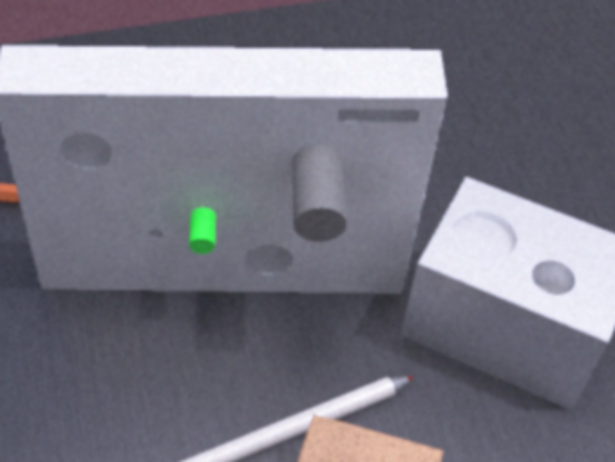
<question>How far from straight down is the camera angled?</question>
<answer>39 degrees</answer>
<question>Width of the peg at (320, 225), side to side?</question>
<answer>20 millimetres</answer>
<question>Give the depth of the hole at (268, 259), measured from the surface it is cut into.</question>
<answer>11 millimetres</answer>
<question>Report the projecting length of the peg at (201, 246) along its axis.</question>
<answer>16 millimetres</answer>
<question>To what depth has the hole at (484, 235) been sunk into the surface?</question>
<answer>4 millimetres</answer>
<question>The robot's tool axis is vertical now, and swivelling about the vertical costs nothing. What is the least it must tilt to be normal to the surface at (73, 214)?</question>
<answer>90 degrees</answer>
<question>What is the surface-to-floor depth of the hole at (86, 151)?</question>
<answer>8 millimetres</answer>
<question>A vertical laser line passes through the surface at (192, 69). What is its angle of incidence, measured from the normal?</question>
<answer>0 degrees</answer>
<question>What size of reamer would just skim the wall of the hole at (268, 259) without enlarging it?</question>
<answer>21 millimetres</answer>
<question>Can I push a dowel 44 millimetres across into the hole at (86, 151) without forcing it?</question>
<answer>no</answer>
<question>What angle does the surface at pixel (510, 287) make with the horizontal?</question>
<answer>0 degrees</answer>
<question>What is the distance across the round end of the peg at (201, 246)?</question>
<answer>10 millimetres</answer>
